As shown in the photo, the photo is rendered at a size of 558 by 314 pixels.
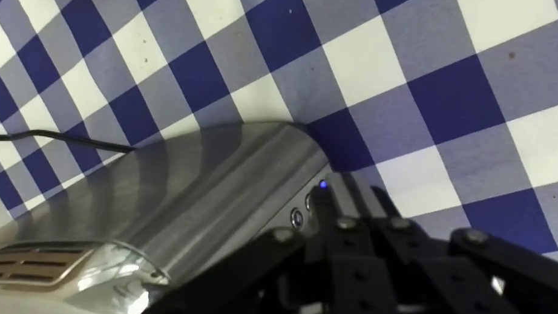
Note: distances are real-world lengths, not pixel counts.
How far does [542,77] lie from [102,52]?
12.98 inches

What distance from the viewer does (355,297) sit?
0.292 ft

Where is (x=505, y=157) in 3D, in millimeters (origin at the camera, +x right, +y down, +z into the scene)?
(137, 0, 275)

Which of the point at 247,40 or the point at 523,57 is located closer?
the point at 523,57

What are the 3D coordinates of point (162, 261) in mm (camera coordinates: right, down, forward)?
(-52, 47, 197)

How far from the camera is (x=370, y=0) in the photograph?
0.899ft

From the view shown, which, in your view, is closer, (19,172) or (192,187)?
(192,187)

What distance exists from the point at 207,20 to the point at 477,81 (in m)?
0.19

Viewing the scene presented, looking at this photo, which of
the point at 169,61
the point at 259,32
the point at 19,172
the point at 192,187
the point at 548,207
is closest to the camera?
the point at 192,187

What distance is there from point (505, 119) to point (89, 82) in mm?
338

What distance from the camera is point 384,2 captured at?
0.27 meters

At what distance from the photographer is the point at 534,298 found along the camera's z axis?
10.9cm

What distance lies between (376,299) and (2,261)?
0.20 meters

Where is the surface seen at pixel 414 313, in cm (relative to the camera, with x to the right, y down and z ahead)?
(2.9, 3.3, 9.5)

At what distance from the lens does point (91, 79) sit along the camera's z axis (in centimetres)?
39.9

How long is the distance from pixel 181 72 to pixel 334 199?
0.24m

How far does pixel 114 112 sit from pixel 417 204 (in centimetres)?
27.4

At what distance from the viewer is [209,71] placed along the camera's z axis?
0.34 metres

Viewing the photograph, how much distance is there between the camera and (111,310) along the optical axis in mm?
181

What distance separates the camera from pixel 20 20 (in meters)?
0.41

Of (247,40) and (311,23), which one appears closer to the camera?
(311,23)

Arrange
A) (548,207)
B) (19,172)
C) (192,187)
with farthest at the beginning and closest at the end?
1. (19,172)
2. (548,207)
3. (192,187)

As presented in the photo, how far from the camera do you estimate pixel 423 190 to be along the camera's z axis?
30.5 centimetres
